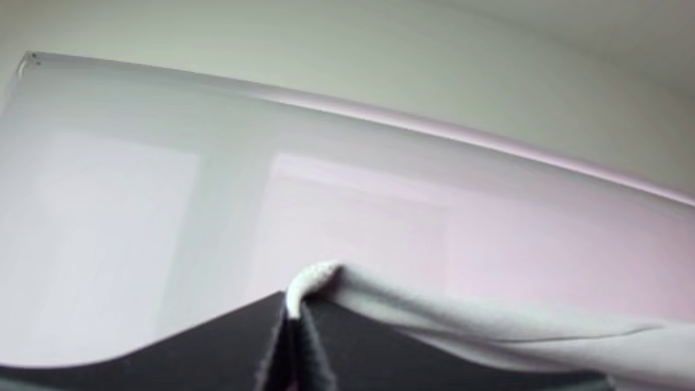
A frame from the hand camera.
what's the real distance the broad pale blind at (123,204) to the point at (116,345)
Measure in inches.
Around 9.7 in.
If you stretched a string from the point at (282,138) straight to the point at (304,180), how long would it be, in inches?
Around 3.6 in.
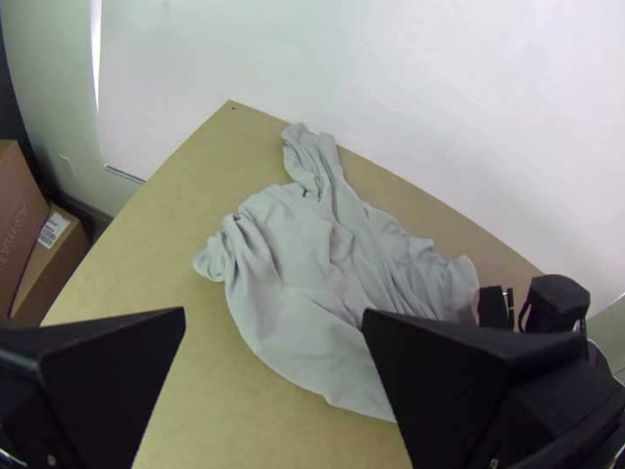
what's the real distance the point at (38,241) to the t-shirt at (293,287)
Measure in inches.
Around 43.5 in.
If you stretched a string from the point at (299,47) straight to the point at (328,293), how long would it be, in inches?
Around 16.5 in.
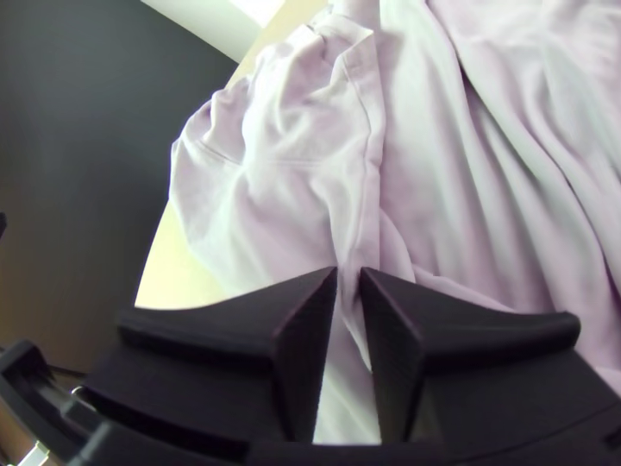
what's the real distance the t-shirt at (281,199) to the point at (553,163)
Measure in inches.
Around 5.1 in.
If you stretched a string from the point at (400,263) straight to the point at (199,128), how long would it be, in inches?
Around 8.0 in.
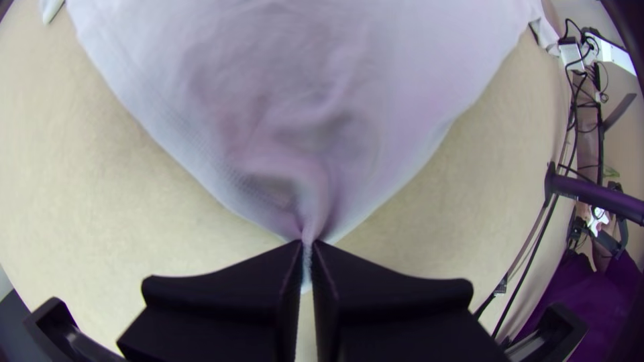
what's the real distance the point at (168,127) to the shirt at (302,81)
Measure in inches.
Around 2.7 in.
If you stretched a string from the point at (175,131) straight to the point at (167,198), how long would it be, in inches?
Around 1.3 in.
